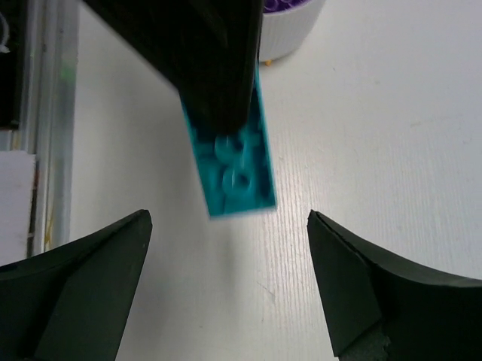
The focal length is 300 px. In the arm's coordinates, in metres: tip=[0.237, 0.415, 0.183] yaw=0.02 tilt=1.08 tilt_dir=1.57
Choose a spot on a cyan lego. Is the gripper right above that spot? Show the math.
Cyan lego: pixel (235, 169)
Going straight down, the gripper lands at: (228, 217)
Gap right in the image: about 0.002 m
Gap up in the image: about 0.019 m
Image right, in the arm's axes = (cos(yaw), sin(yaw)) = (cos(0.02), sin(0.02)) = (1.000, 0.020)
Image up, in the arm's axes = (-sin(yaw), cos(yaw)) = (-0.020, 1.000)
Move = gap right * image right + gap up * image up = 0.002 * (1.000, 0.020) + 0.019 * (-0.020, 1.000) = (0.002, 0.019) m
New position = tip + move = (0.237, 0.415) + (0.002, 0.019) = (0.239, 0.434) m
Distance to move = sqrt(0.002^2 + 0.019^2) = 0.019 m
Lined up (within 0.02 m)? 0.019 < 0.02, so yes
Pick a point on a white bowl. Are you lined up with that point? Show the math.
White bowl: pixel (285, 29)
Going straight down, the gripper lands at: (228, 217)
Gap right in the image: about 0.049 m
Gap up in the image: about 0.180 m
Image right, in the arm's axes = (cos(yaw), sin(yaw)) = (cos(0.02), sin(0.02)) = (1.000, 0.020)
Image up, in the arm's axes = (-sin(yaw), cos(yaw)) = (-0.020, 1.000)
Move = gap right * image right + gap up * image up = 0.049 * (1.000, 0.020) + 0.180 * (-0.020, 1.000) = (0.045, 0.181) m
New position = tip + move = (0.237, 0.415) + (0.045, 0.181) = (0.282, 0.596) m
Distance to move = sqrt(0.045^2 + 0.181^2) = 0.187 m
Lined up (within 0.02 m)? 0.187 >= 0.02, so no
